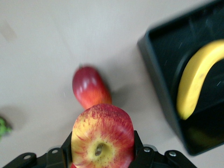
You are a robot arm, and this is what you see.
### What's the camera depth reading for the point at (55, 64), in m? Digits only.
0.288

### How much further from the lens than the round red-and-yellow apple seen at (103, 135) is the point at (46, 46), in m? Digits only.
0.161

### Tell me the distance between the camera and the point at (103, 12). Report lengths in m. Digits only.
0.271

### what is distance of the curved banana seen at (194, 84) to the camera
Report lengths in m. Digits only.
0.278

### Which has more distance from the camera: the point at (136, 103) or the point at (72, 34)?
point at (136, 103)

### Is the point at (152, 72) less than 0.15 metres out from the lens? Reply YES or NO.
NO

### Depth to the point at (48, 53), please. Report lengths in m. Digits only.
0.281

